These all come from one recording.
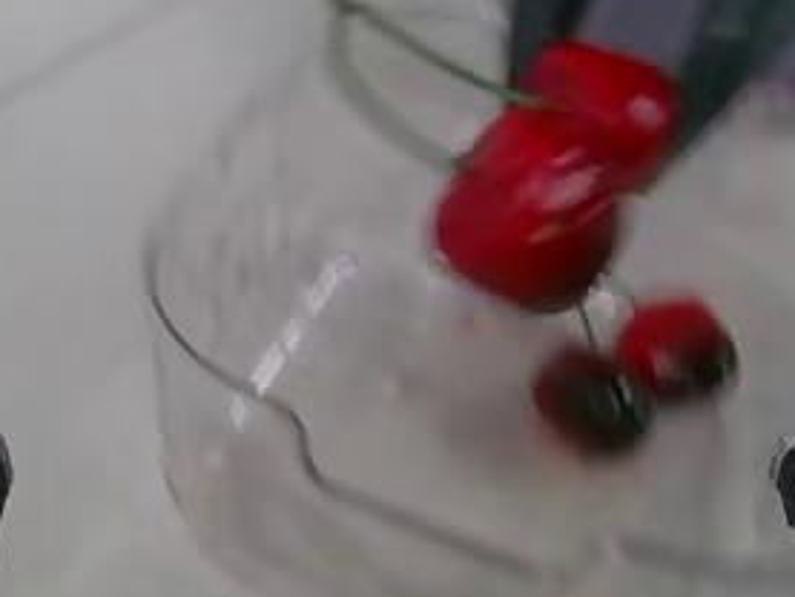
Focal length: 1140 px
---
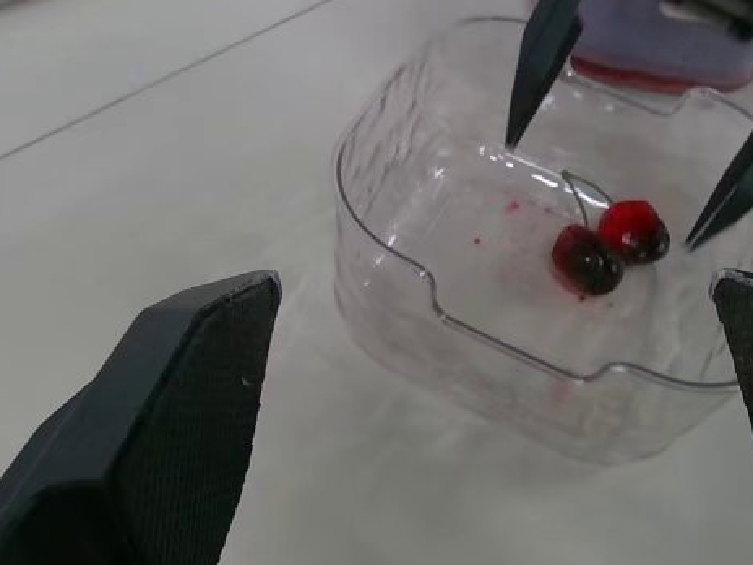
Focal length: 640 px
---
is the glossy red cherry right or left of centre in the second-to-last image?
right
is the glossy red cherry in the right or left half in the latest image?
right
